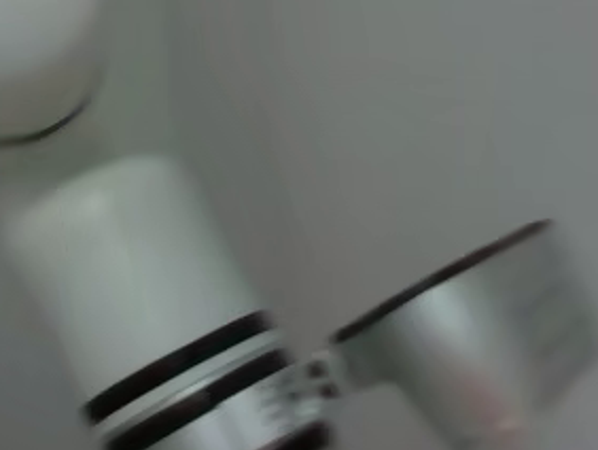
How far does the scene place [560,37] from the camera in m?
0.725

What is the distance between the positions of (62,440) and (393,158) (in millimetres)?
388

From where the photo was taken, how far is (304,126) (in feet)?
3.623

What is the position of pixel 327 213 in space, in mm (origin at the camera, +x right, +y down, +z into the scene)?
(25, -10, 1102)

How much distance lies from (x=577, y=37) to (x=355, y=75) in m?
0.299

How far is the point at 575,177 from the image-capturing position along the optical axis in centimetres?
74.8

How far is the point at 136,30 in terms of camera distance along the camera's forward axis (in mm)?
1086

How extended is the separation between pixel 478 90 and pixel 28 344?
1.518 feet

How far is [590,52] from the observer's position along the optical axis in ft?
2.306

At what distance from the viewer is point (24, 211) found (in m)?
0.440

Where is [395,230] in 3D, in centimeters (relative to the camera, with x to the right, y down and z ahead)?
(7.4, 0.4, 98.7)

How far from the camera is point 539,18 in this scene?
73.9cm

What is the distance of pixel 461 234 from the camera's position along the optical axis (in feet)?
2.932

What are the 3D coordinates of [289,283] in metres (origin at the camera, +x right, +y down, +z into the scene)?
(-0.009, 0.055, 1.216)

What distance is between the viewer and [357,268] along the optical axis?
1072 mm
